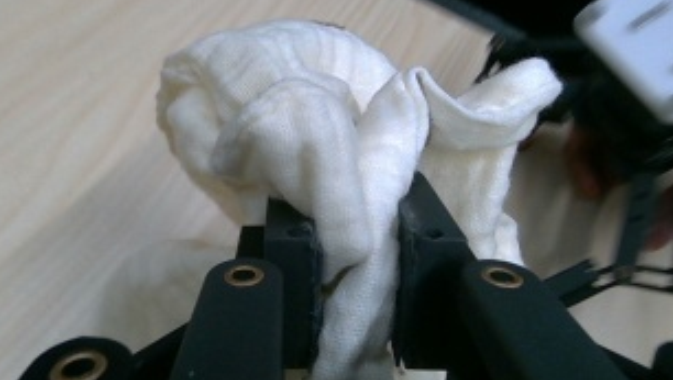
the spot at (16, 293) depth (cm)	18.7
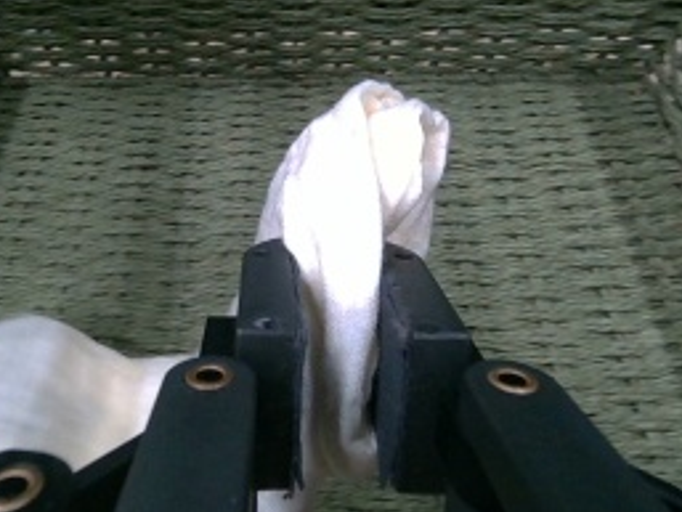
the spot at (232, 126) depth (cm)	29.2
